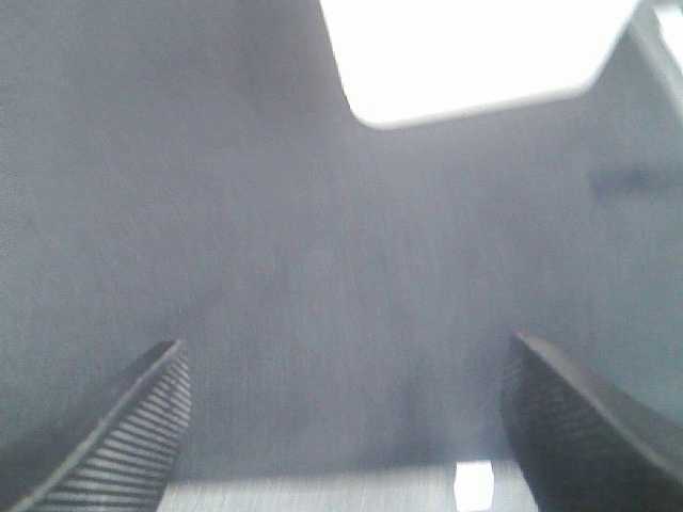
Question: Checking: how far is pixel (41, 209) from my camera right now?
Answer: about 42.8cm

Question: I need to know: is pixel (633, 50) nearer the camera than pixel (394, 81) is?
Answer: no

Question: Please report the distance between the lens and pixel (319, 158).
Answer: about 43.6cm

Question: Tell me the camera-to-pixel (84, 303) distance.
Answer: about 38.3cm

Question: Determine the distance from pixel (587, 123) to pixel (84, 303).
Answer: about 41.0cm

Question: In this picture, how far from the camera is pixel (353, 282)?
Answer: about 38.0cm

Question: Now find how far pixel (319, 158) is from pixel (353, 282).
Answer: about 11.5cm

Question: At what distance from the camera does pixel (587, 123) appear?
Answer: about 43.7cm

